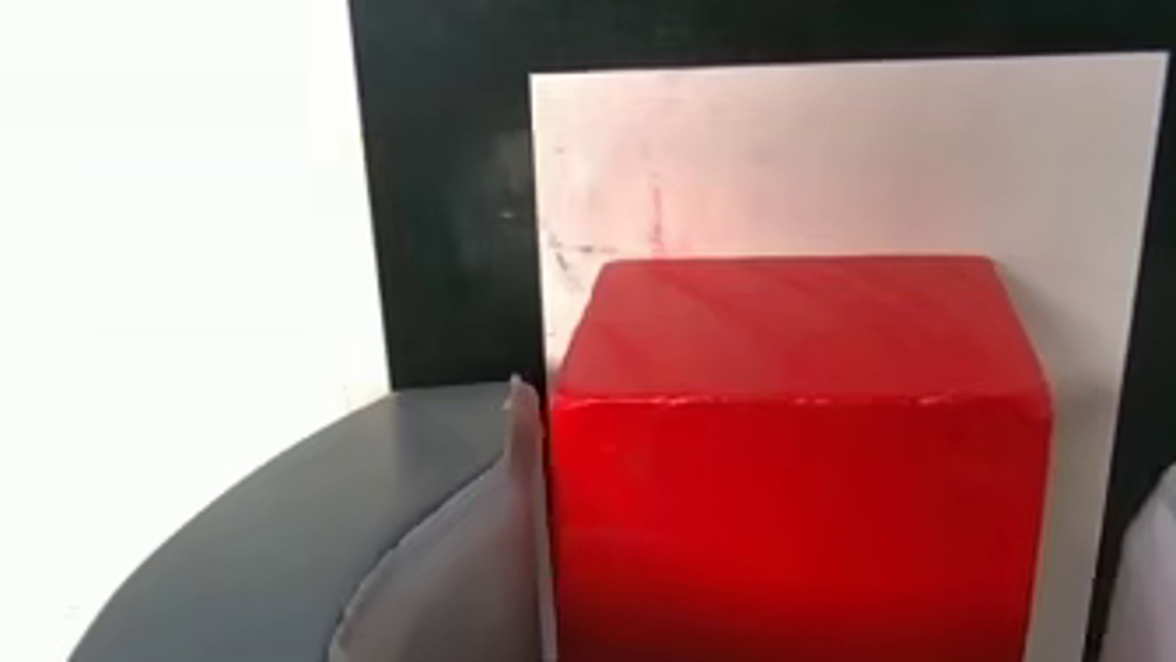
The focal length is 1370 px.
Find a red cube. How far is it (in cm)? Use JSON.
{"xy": [799, 443], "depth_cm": 10.8}
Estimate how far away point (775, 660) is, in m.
0.115
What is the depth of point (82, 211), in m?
0.153
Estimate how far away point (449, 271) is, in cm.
15.0
